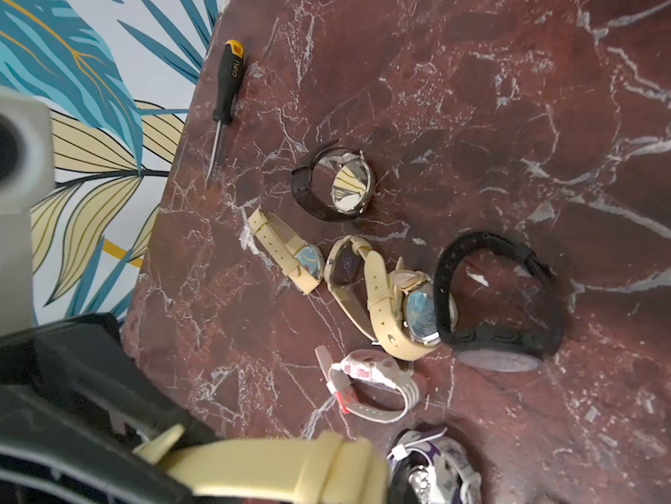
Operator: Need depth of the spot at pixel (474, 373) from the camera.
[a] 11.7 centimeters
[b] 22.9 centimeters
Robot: [b] 22.9 centimeters
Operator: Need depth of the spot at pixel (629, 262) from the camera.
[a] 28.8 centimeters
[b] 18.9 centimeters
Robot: [b] 18.9 centimeters
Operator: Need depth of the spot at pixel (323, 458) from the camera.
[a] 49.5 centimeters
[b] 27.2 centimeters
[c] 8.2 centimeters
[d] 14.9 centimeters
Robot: [c] 8.2 centimeters
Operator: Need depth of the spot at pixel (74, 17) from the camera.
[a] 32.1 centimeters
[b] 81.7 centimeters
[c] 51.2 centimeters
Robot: [c] 51.2 centimeters
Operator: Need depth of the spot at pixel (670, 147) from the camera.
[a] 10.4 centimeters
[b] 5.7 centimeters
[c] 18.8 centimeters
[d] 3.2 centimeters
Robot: [c] 18.8 centimeters
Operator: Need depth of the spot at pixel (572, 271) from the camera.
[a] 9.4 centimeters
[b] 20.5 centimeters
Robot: [b] 20.5 centimeters
